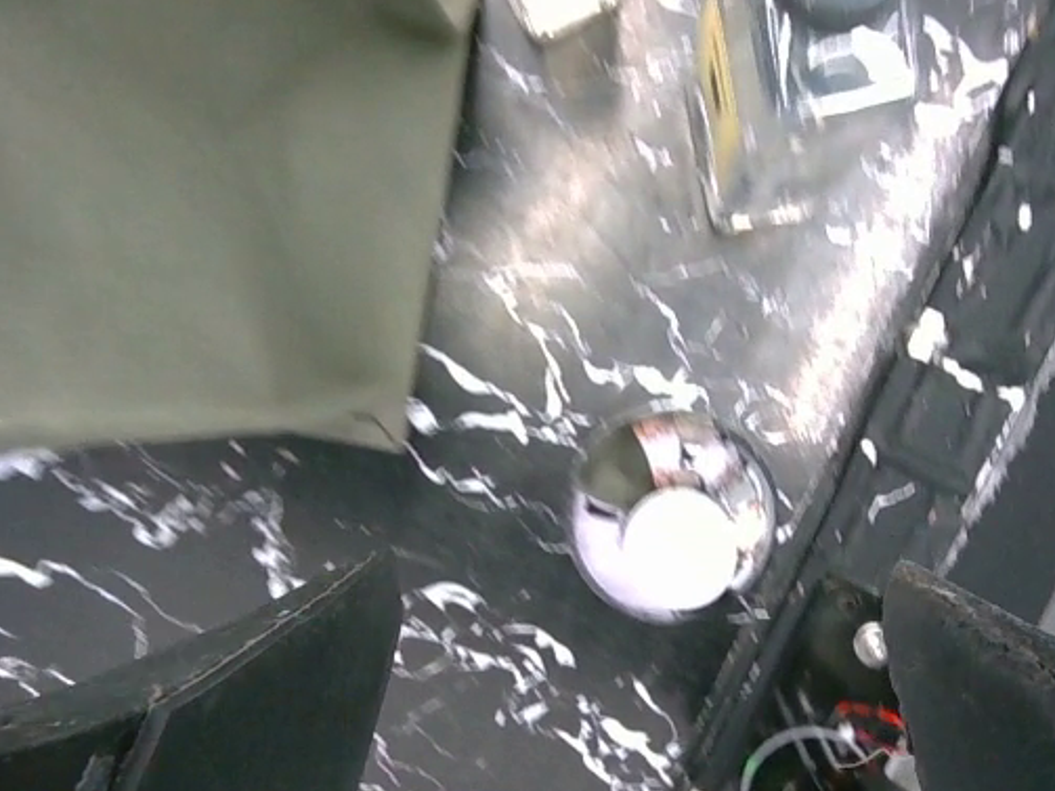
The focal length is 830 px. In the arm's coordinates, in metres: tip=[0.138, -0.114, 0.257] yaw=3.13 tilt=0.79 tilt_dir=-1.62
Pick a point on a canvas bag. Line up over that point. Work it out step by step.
Canvas bag: at (223, 139)
Going straight down, the gripper lands at: (631, 522)
Offset right in the image: about -0.127 m
Offset up in the image: about 0.113 m
Image right, in the arm's axes = (cos(yaw), sin(yaw)) = (cos(3.13), sin(3.13)) = (-1.000, 0.012)
Image up, in the arm's axes = (-sin(yaw), cos(yaw)) = (-0.012, -1.000)
Move = offset right * image right + offset up * image up = -0.127 * (-1.000, 0.012) + 0.113 * (-0.012, -1.000) = (0.126, -0.115) m
Target = tip + move = (0.138, -0.114) + (0.126, -0.115) = (0.264, -0.229) m
Distance to move = sqrt(0.126^2 + (-0.115)^2) = 0.171 m
Lined up before the move (within 0.02 m)? 0.171 >= 0.02, so no
